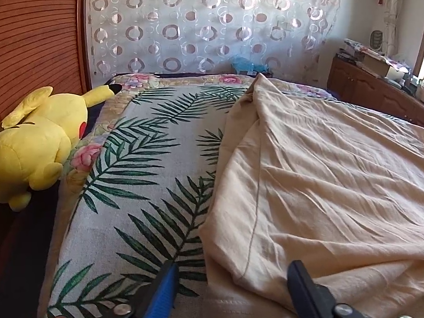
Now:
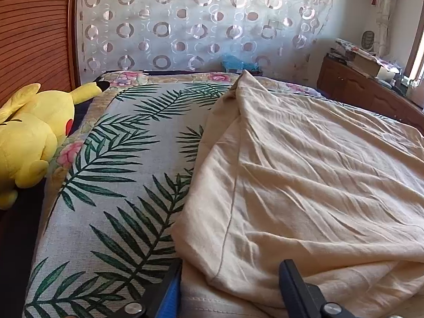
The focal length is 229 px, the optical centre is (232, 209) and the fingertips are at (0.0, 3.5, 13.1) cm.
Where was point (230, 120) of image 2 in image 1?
[249, 123]
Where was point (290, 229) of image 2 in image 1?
[312, 230]
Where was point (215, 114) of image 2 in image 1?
[233, 118]
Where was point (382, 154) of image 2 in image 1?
[395, 156]
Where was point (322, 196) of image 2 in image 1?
[341, 198]
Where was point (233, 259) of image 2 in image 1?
[260, 259]
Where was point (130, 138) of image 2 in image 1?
[150, 141]
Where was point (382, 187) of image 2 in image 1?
[396, 189]
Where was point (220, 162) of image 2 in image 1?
[243, 166]
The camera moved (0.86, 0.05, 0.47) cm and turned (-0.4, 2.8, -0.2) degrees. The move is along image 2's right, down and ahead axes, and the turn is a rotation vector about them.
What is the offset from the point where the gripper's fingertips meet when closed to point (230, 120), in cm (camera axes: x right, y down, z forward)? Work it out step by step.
Same point in image 1: (249, 123)
Lens distortion: small
Without the rotation = (249, 123) rotated by (0.4, -2.8, 0.2) degrees = (238, 121)
Disparity in x = 238 - 230 = 8 px, too small to triangulate
Depth by eye ≈ 22.1 cm
Right of the camera ≈ -0.2 cm
Down from the camera ≈ -9.1 cm
From the fingertips = (right, down, depth) - fingertips = (-0.2, -9.1, 22.1) - (0.0, 3.5, 13.1) = (-0.2, -12.6, 9.0) cm
Between the fingers? no
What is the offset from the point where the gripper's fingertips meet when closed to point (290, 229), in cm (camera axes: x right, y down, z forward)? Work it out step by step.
Same point in image 1: (312, 230)
Lens distortion: too large to triangulate
Depth by eye ≈ 13.7 cm
Right of the camera = (x - centre x) * depth / focal length = (290 - 232) * 13.7 / 229 = 3.5 cm
Down from the camera = (y - centre y) * depth / focal length = (229 - 209) * 13.7 / 229 = 1.2 cm
From the fingertips = (right, down, depth) - fingertips = (3.5, 1.2, 13.7) - (0.0, 3.5, 13.1) = (3.5, -2.3, 0.6) cm
Between the fingers? no
